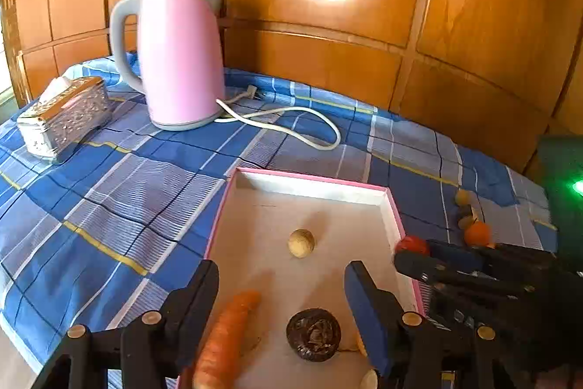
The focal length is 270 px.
Query: Tell me how far it is between the dark wrinkled fruit at (312, 330) and the beige ball fruit at (300, 243).
Result: Approximately 8.6 centimetres.
Query: How far is the silver patterned box at (53, 127) located from the pink kettle at (181, 82)?
Result: I get 23.4 centimetres.
Query: Would a ruler show the beige ball fruit at (300, 243) as wider than 6.2 centimetres?
Result: No.
Query: Give me the depth of the beige ball fruit at (300, 243).
Result: It's roughly 24.7 centimetres from the lens.
Query: What's the depth of the silver patterned box at (53, 127) in this frame?
Result: 31.0 centimetres.
Query: depth from camera for the dark wrinkled fruit at (312, 330)
Result: Roughly 18.2 centimetres from the viewpoint.
